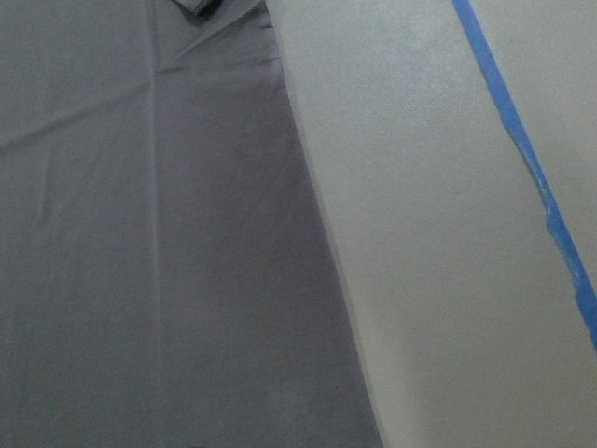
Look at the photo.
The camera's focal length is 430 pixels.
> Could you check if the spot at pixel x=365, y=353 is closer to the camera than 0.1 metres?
no
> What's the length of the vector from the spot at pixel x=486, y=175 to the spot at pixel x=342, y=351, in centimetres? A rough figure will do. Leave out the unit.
14
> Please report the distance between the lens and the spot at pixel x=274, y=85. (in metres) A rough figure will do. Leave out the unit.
0.32
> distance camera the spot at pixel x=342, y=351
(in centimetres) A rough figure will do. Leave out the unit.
26
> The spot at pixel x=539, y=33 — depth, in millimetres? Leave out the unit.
270
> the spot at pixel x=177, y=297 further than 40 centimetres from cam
no
